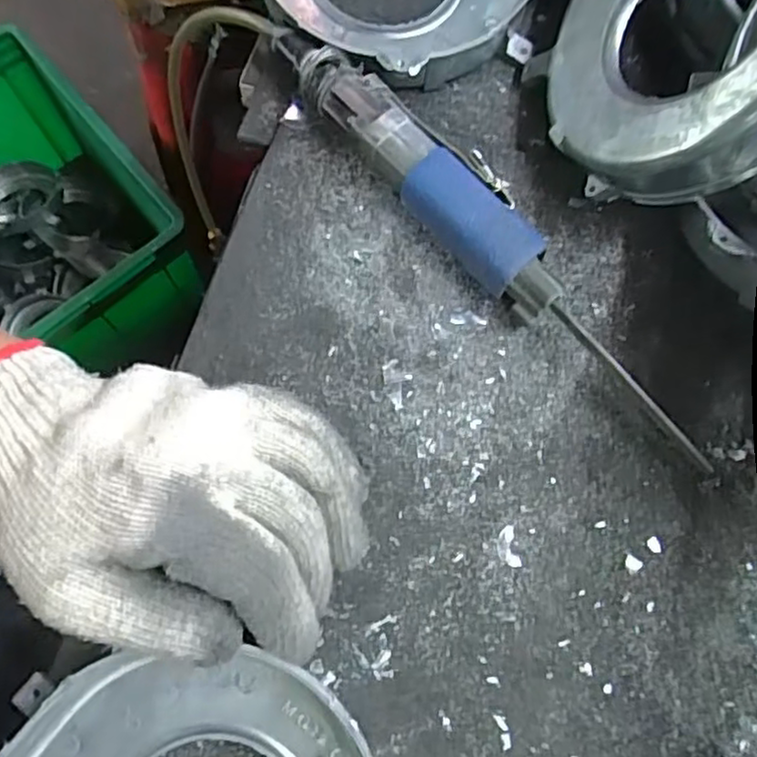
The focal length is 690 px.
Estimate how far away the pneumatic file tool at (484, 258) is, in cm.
33.3
